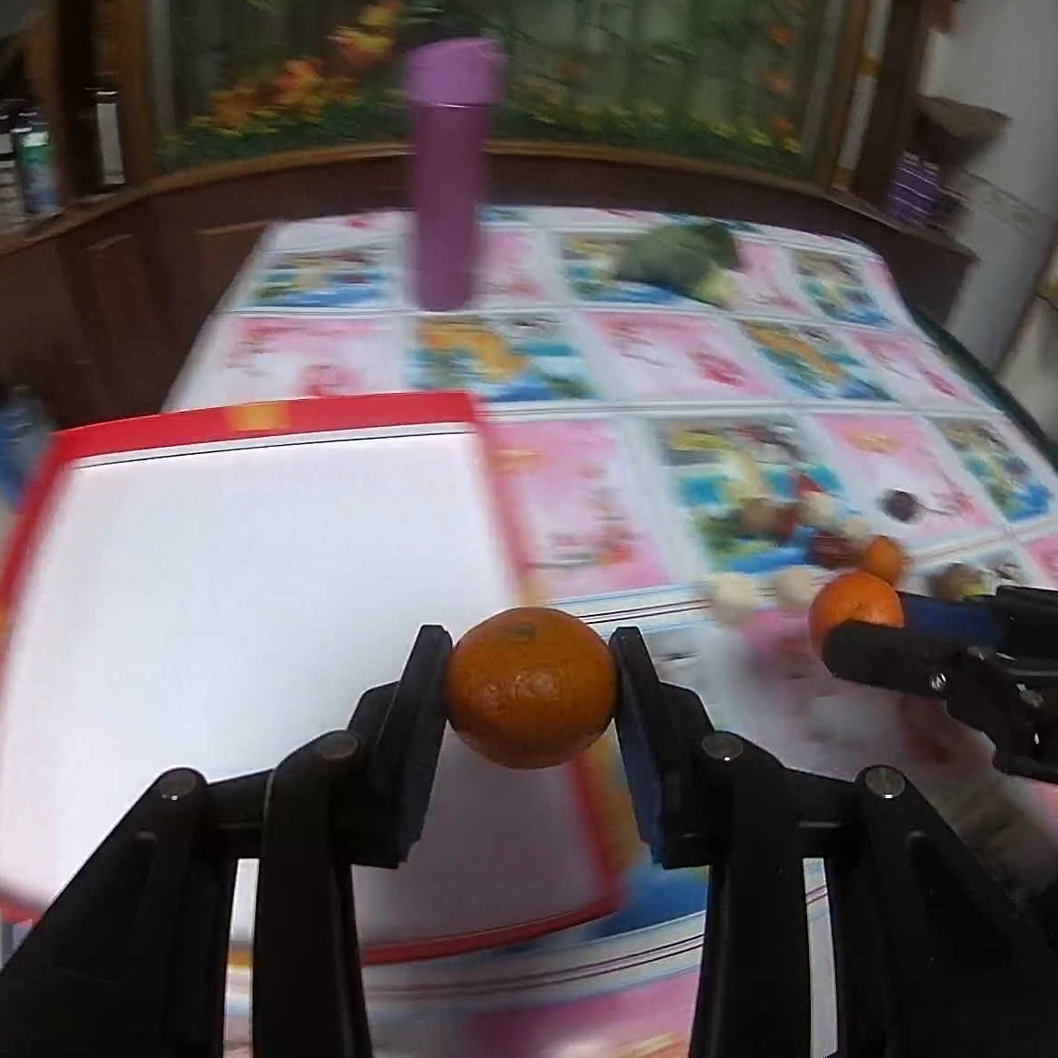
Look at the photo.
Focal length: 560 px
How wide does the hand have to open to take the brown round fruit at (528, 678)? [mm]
Just about 35 mm.

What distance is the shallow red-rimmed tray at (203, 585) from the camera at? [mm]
The depth is 217 mm.

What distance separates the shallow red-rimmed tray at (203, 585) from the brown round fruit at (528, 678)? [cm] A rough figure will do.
Looks like 19 cm.

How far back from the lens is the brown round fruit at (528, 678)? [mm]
Roughly 103 mm.

